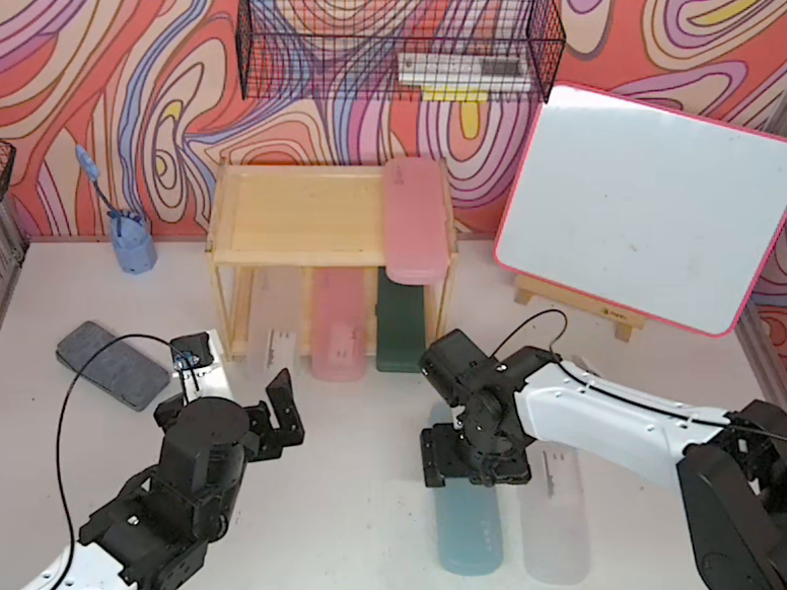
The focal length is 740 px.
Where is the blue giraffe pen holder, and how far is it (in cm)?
(135, 248), 114.7 cm
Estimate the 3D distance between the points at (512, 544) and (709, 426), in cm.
42.2
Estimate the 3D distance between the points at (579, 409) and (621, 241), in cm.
51.3
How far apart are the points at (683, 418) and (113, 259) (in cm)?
90.1
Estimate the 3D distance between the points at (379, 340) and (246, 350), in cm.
18.9
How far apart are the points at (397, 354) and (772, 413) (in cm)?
55.2
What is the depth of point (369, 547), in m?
0.910
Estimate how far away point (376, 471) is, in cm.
98.3
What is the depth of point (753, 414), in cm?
53.1
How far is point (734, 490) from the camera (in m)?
0.493
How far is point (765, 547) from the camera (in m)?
0.491
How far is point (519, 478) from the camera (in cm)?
85.2
